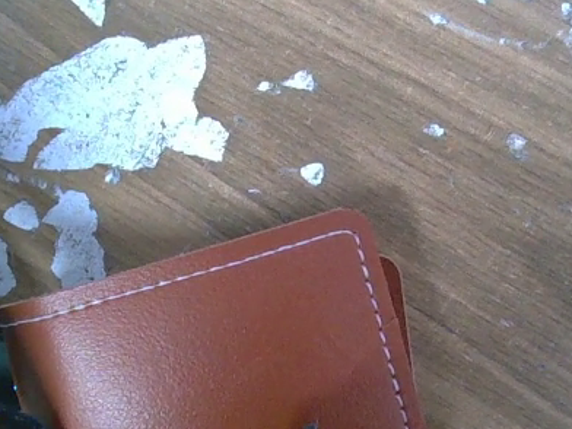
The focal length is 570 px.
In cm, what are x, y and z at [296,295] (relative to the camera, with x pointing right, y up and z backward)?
(0.2, -1.4, -9.7)

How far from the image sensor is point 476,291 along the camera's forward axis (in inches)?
4.26

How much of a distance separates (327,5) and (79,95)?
0.054 m

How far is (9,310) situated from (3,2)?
2.59 inches

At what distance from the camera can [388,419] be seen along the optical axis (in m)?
0.093

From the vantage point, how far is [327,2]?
0.375ft

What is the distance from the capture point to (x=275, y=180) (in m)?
0.115

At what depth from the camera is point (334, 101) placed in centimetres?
11.3

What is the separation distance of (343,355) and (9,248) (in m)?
0.077

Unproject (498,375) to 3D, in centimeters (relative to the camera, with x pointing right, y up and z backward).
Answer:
(4.1, -3.1, -10.7)

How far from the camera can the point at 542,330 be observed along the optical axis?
10.6 cm

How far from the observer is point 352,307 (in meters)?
0.096

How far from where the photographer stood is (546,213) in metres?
0.107

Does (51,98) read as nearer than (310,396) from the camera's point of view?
No

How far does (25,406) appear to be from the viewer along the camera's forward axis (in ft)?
0.341

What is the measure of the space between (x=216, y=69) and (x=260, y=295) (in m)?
0.048

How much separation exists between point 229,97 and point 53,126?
0.127 ft

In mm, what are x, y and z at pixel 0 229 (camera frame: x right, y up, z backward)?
(-62, -3, -125)

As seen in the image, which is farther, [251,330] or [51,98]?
[51,98]

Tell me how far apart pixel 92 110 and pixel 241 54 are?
3.3cm
